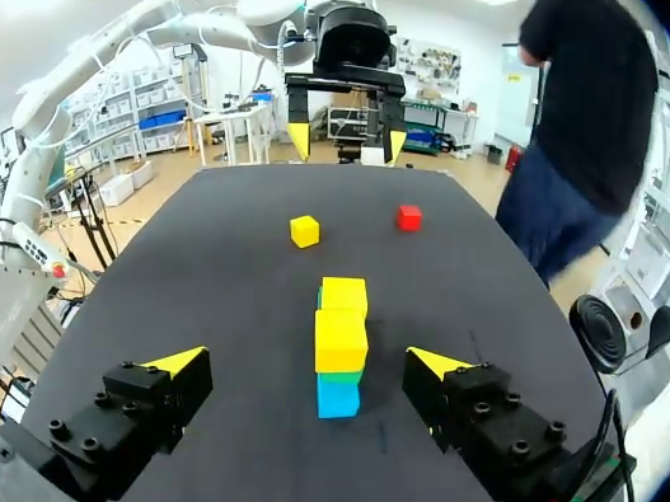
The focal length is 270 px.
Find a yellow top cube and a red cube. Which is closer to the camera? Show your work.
Yellow top cube: at (343, 292), depth ≈ 18.1 cm
Red cube: at (408, 216), depth ≈ 40.1 cm
Depths: 18.1 < 40.1
Answer: yellow top cube
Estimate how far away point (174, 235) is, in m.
0.398
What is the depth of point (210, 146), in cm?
378.0
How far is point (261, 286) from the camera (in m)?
0.310
